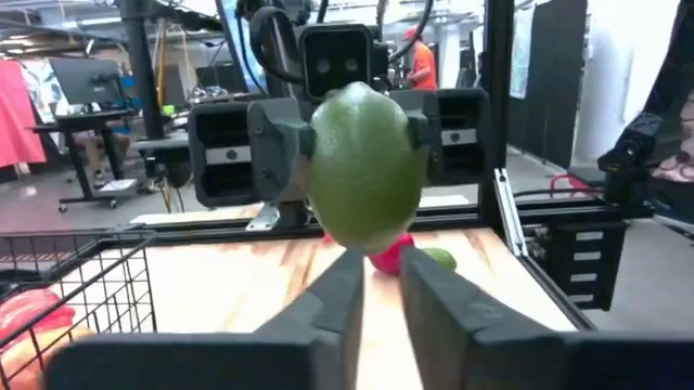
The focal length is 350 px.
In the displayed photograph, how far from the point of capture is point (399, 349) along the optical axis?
363 mm

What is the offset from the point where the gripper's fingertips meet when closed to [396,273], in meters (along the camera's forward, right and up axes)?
(0.383, 0.055, -0.087)

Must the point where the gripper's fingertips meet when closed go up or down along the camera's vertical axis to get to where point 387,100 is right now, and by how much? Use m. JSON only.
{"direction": "up", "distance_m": 0.059}

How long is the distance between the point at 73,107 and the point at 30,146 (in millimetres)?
1648

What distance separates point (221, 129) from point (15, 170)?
6071mm

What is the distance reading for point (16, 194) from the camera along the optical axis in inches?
168.08

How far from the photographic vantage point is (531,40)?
3.852 m

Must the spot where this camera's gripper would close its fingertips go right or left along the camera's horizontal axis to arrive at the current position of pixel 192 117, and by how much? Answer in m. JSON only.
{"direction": "left", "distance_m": 0.101}

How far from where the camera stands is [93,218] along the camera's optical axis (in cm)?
329.0

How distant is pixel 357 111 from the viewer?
5.45 inches

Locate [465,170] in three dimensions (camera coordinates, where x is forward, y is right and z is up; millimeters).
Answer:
(231, 76, 18)

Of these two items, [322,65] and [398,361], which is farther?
[398,361]

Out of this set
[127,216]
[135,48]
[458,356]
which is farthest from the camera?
[127,216]

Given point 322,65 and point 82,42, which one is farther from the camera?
point 82,42

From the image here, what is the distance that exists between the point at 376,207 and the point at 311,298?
7.4 centimetres

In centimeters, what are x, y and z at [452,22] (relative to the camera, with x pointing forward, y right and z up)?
(418.5, 123.2, 211.3)

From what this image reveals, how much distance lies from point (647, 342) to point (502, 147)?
0.597 metres

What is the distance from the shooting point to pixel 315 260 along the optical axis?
56.1 cm

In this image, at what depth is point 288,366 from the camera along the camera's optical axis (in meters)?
0.036

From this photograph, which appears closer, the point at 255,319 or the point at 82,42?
the point at 255,319

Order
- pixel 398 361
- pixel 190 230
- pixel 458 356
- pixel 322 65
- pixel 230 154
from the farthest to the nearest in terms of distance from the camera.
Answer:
pixel 190 230
pixel 398 361
pixel 322 65
pixel 230 154
pixel 458 356

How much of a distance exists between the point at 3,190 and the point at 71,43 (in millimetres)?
2093

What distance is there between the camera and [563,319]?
386mm

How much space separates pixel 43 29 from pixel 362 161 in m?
6.073

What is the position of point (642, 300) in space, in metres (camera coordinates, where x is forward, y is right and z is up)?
(1.680, 1.415, -0.496)

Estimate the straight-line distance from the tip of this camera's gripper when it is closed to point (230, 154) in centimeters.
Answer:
13.8

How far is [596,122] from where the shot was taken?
363.7cm
